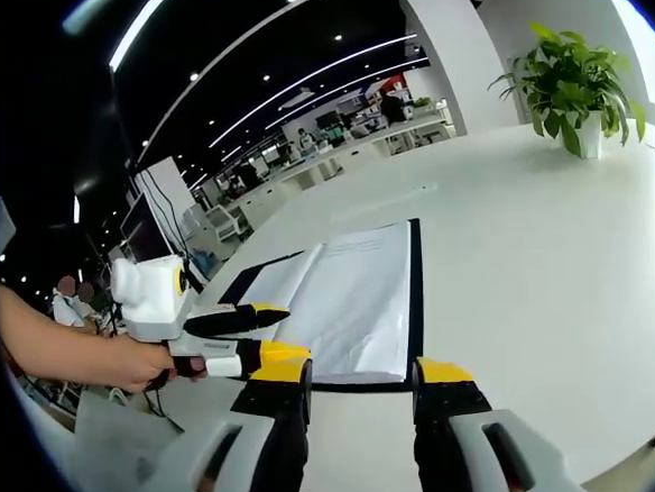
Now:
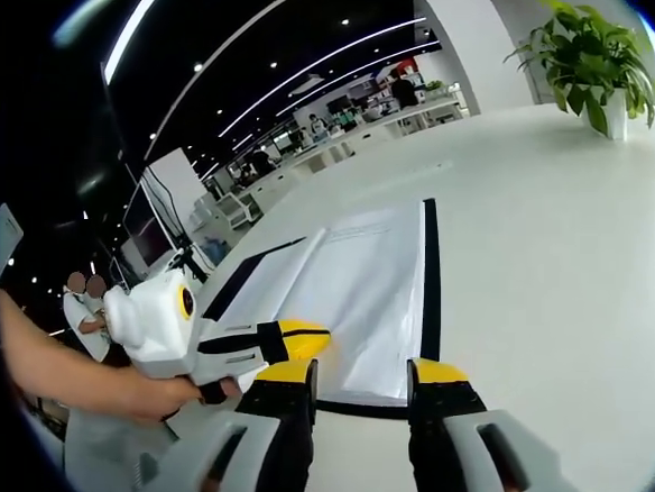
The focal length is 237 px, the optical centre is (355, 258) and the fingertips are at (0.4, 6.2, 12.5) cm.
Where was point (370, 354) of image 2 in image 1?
[369, 347]
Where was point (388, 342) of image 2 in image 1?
[385, 337]
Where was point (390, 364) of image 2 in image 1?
[388, 353]
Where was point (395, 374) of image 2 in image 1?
[392, 361]
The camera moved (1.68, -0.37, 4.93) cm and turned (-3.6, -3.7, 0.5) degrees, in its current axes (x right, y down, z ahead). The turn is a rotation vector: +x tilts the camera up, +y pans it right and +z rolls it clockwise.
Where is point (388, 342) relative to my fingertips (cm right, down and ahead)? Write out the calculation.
In image 1: (385, 337)
Lens distortion: small
Without the rotation = (385, 337) rotated by (3.6, 3.7, -0.5) degrees = (401, 321)
Disparity in y = 321 − 342 = -21 px
Pixels from centre = 321 − 258 = 63 px
Depth = (focal length × move down − pixels from centre × move ahead) / disparity = (237 × (-0.37) − 63 × 4.93) / (-21) = (-87.69 − 310.59) / (-21) = -398.28 / (-21) = 19.0 cm
Right of the camera ≈ 2.8 cm
Down from the camera ≈ 7.0 cm
Offset = (right, down, depth) − fingertips = (2.8, 7.0, 19.0) − (0.4, 6.2, 12.5) = (2.4, 0.8, 6.5) cm
Between the fingers? no
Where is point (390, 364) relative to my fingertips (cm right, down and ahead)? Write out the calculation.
In image 1: (388, 353)
Lens distortion: too large to triangulate
Depth ≈ 16.4 cm
Right of the camera ≈ 2.6 cm
Down from the camera ≈ 7.9 cm
Offset = (right, down, depth) − fingertips = (2.6, 7.9, 16.4) − (0.4, 6.2, 12.5) = (2.2, 1.7, 3.9) cm
Between the fingers? no
